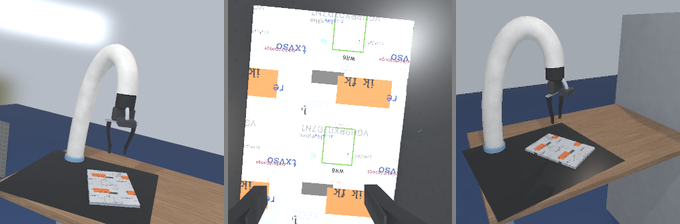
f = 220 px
### Please estimate how far the point at (400,71) lies from the book near (324,119).
9.6 cm

### What's the depth to the point at (329,156)?
23.7 cm

### Camera-to-point at (337,47) range?
23.6 cm

### If I drew a straight line from the point at (350,160) to the point at (329,156), how long would it be?
2.4 cm

